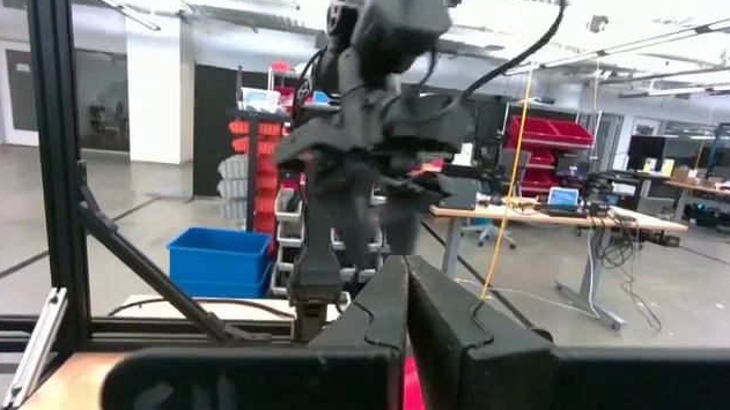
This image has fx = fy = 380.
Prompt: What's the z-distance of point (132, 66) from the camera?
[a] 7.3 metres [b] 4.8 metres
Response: b

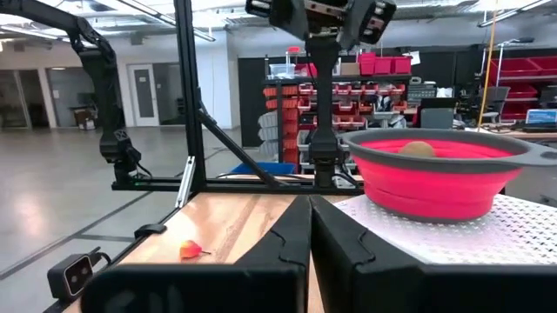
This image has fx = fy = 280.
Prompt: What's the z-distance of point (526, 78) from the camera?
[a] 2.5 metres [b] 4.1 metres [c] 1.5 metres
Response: b

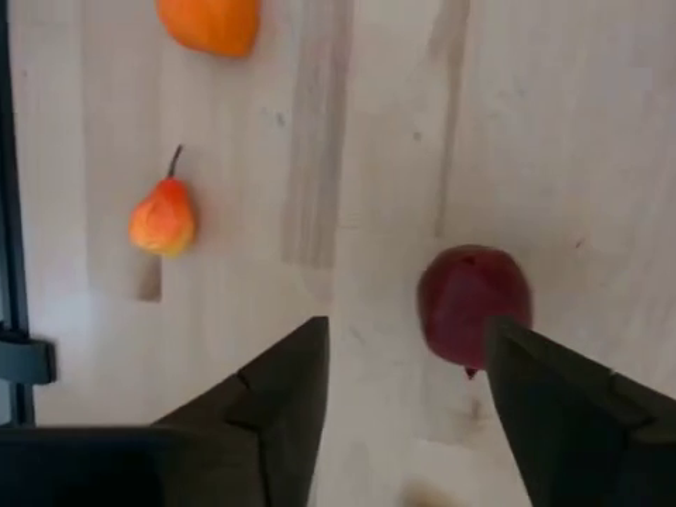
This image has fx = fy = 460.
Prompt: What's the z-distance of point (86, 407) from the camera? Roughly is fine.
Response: 0.3 metres

